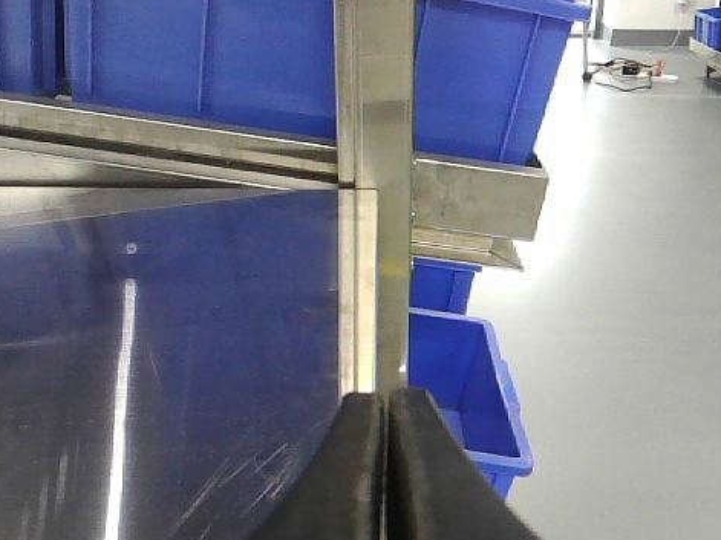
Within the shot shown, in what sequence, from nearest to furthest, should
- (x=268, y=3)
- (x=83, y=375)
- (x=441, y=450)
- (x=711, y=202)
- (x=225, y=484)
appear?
(x=441, y=450) → (x=225, y=484) → (x=83, y=375) → (x=268, y=3) → (x=711, y=202)

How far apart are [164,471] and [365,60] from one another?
383mm

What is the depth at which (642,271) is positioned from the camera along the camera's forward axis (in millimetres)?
2240

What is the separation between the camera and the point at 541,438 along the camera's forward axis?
155.9 cm

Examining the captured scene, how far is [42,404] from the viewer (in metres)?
0.37

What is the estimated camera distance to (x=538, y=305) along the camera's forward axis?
205.7 cm

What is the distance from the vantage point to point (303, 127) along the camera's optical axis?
0.72 meters

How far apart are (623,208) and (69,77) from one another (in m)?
2.31

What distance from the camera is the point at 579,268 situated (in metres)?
2.26

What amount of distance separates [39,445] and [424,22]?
1.610 ft

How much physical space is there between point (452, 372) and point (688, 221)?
5.409 feet

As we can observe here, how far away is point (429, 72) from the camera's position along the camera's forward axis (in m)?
0.70

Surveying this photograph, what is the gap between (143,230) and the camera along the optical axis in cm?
56.1

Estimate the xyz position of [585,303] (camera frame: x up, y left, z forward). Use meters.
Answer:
(-0.093, -0.618, 2.068)

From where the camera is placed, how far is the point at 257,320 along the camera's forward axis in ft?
1.46

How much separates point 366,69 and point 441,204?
6.42 inches

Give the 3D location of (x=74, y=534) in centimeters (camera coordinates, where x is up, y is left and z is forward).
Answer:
(-10.2, 11.0, 29.8)

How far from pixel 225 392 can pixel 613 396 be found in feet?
4.81

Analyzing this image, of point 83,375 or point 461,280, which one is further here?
point 461,280

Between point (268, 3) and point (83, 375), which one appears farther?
point (268, 3)

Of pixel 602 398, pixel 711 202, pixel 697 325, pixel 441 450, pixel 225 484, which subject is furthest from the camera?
pixel 711 202

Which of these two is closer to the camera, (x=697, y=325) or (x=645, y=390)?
(x=645, y=390)

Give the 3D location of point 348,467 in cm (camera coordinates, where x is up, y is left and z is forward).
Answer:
(-2.4, 0.1, 9.1)
